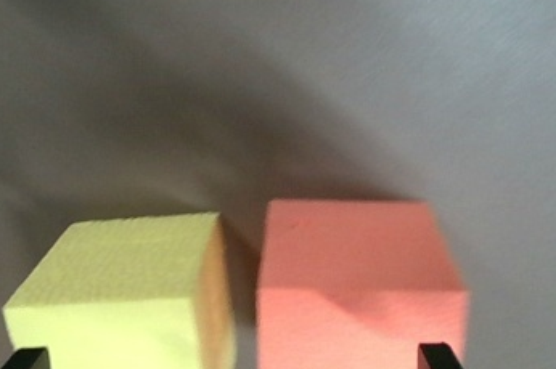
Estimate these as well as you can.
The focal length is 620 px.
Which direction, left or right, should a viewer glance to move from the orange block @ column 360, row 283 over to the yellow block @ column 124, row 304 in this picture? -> Left.
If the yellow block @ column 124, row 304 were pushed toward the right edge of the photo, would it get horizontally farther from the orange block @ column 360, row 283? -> No.
